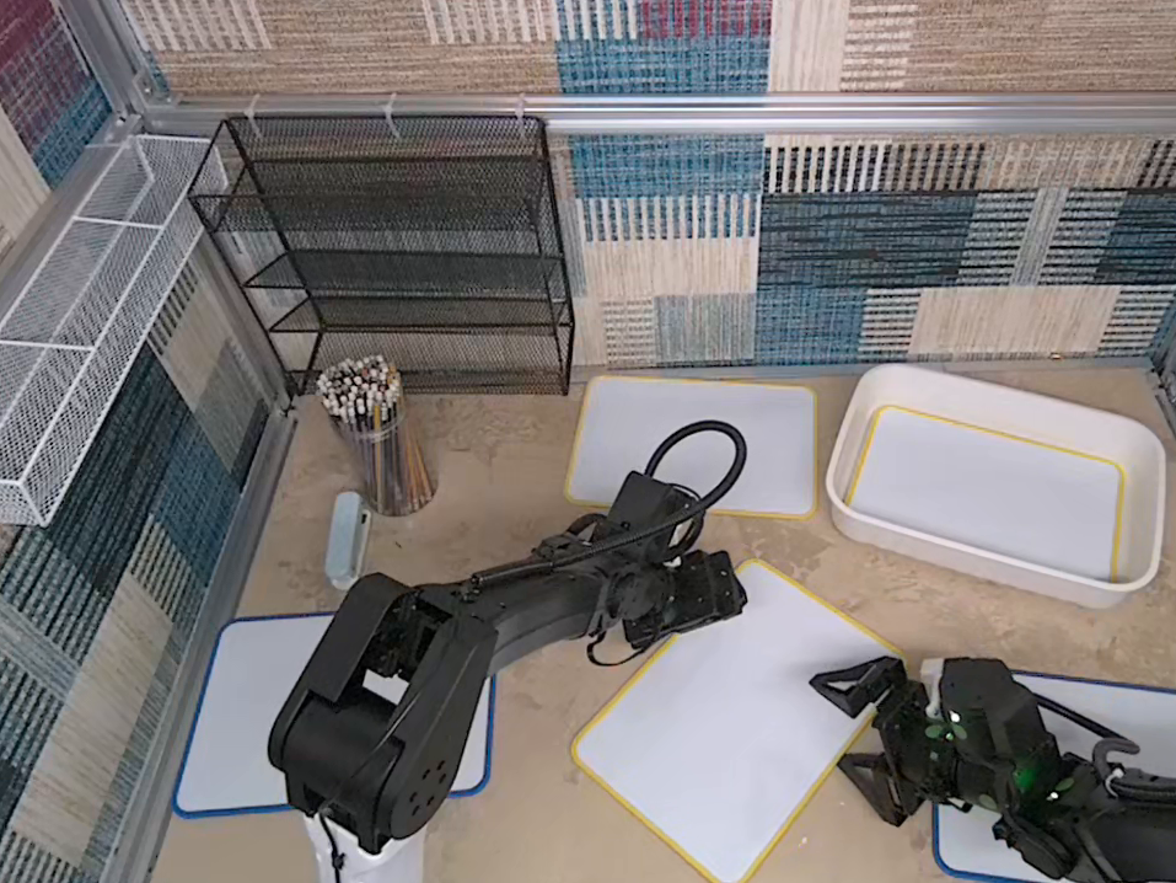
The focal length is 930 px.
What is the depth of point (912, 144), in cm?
103.5
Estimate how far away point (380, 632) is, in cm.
53.8
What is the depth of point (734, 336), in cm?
123.4
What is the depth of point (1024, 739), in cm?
69.1
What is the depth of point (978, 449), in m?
1.14
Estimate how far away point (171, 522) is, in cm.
102.1
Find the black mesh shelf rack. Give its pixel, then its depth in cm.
(427, 244), 111.5 cm
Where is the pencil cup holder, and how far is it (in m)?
(361, 395), 0.959 m
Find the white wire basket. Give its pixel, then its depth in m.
(4, 447), 0.715 m
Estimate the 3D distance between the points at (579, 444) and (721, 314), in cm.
25.1
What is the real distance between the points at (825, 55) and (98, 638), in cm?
90.8
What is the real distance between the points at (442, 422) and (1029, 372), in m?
0.77
